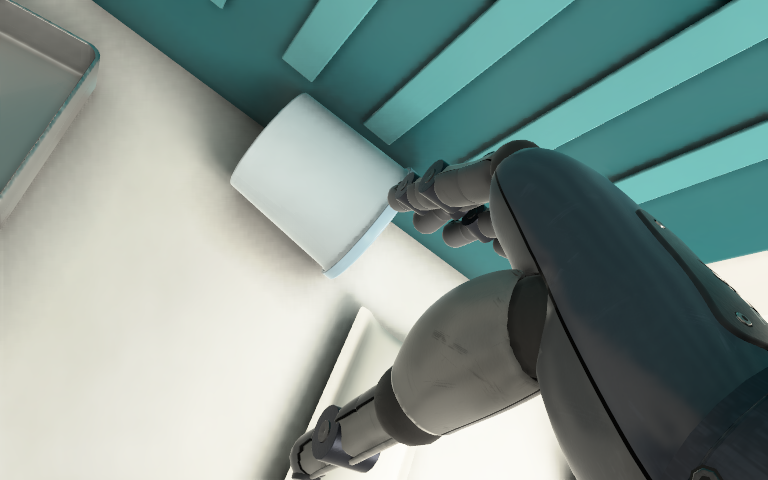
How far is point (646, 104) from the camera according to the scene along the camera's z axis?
287 mm

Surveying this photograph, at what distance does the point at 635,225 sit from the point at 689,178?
26.6 cm

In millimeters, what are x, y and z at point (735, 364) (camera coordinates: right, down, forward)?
(53, 19, 70)

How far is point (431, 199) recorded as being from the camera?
0.182m

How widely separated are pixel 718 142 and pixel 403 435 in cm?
28.2

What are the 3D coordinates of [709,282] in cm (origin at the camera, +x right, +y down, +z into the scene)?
(5.9, 0.8, 8.5)

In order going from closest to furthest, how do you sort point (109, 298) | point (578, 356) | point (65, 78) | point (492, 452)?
1. point (578, 356)
2. point (109, 298)
3. point (65, 78)
4. point (492, 452)

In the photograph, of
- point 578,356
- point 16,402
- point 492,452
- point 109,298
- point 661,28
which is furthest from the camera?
point 492,452

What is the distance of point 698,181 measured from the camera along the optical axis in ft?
1.024

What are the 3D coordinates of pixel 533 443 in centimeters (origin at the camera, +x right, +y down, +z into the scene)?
(16.2, 22.0, 50.3)

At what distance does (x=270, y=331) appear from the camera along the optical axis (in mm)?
375

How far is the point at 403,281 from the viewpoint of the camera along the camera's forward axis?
1.531 feet

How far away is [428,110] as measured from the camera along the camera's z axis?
34.0cm

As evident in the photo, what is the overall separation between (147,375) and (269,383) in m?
0.087

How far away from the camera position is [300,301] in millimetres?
397

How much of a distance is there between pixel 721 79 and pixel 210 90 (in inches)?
14.69

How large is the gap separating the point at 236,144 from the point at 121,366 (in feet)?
0.651

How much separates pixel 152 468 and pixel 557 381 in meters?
0.312

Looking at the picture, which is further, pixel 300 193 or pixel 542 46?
pixel 300 193

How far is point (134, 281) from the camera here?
33.0 centimetres

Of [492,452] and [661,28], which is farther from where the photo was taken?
[492,452]

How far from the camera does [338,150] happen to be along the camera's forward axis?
338mm

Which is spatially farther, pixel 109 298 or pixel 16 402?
pixel 109 298
